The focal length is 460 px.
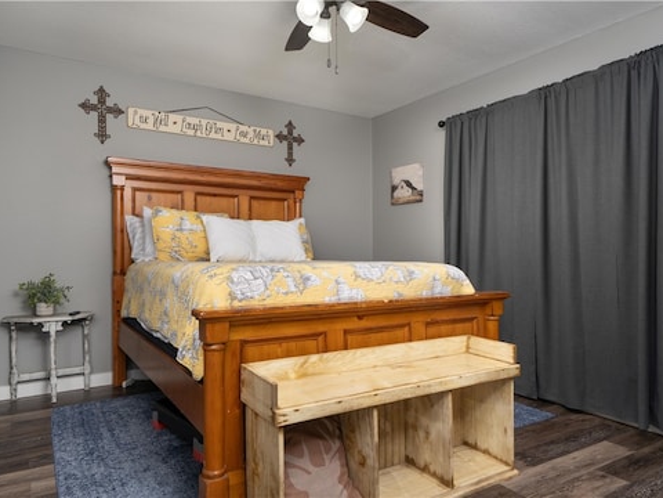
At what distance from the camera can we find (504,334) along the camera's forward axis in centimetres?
329

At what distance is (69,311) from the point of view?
3237 mm

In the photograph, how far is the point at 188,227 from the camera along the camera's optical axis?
3252 millimetres

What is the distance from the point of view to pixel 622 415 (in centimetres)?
263

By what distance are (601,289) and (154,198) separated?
3.13 metres

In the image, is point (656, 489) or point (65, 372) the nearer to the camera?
point (656, 489)

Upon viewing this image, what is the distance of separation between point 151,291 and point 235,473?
1.22 m

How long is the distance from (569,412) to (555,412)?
0.08 meters

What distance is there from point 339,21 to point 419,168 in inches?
66.8

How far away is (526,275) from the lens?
10.4 feet

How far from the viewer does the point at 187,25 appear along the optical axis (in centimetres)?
282

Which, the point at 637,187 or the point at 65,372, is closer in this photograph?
the point at 637,187

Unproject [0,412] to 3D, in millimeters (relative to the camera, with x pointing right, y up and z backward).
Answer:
(-2006, -992, -2771)

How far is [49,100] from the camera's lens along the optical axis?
3216mm

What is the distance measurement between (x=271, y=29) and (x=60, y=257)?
7.00 ft

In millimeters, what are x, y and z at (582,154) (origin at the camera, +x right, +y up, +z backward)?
(1547, 585, -2854)

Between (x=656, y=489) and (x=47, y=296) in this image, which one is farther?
(x=47, y=296)

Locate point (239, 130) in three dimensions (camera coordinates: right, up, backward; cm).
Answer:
(-80, 102, -398)

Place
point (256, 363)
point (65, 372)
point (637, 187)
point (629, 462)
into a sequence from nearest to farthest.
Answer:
1. point (256, 363)
2. point (629, 462)
3. point (637, 187)
4. point (65, 372)

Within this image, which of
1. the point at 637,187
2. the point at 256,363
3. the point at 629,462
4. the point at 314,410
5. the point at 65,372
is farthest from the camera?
the point at 65,372

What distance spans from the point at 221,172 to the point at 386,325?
2.24 m

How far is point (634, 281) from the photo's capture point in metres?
2.58

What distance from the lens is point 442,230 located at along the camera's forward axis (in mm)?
3913
